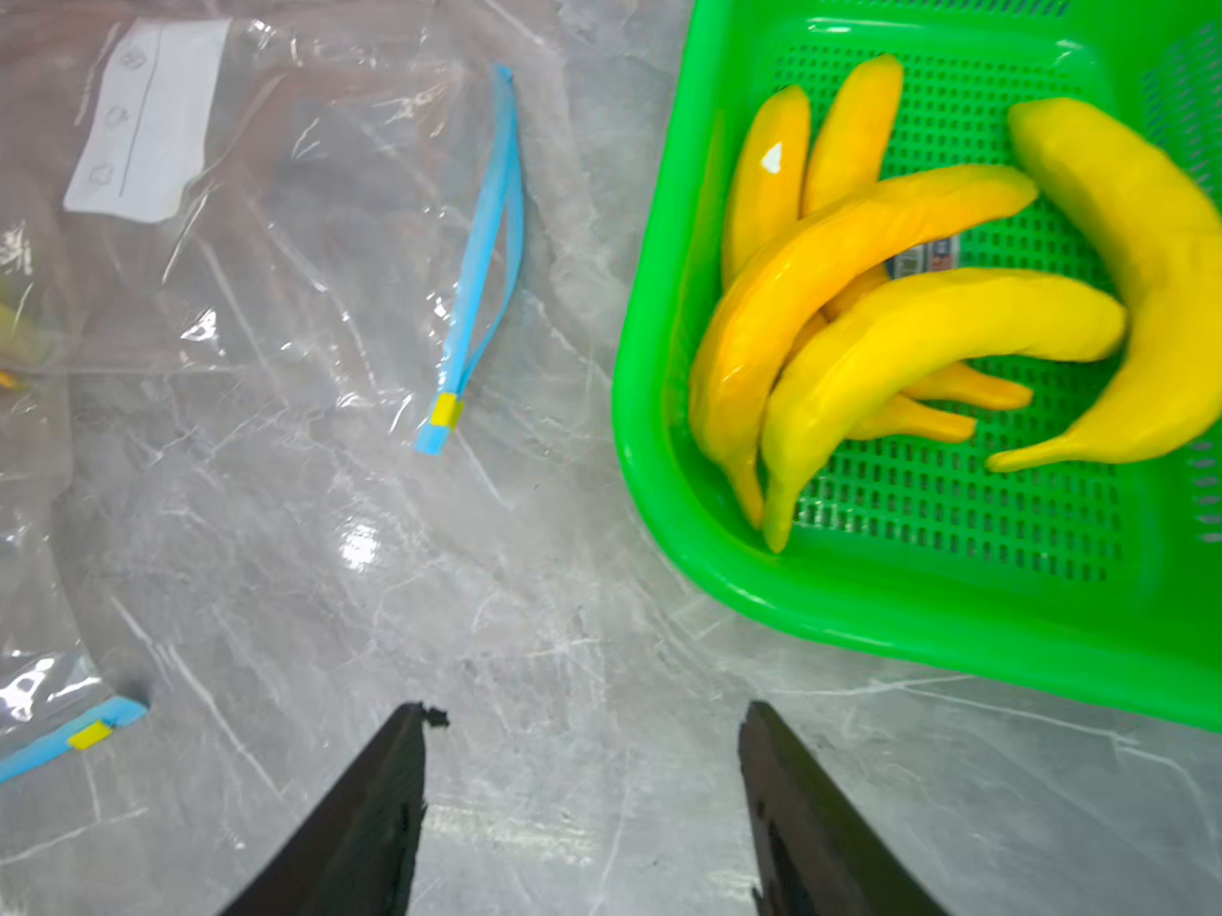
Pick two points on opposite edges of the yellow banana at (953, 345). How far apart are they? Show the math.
Real size: about 14.0 cm
Opposite edges: (765, 458), (1066, 278)
Apparent size = sqrt((1066 - 765)^2 + (458 - 278)^2) = 351 px
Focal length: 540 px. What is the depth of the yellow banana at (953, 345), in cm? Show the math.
Depth = focal length * real size / apparent size = 540 * 14.0 / 351 = 21.5 cm
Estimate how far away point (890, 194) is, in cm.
21.6
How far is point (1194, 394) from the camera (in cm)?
20.5
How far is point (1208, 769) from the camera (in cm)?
20.6
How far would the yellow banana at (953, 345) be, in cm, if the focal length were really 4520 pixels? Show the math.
Depth = focal length * real size / apparent size = 4520 * 14.0 / 351 = 180.3 cm
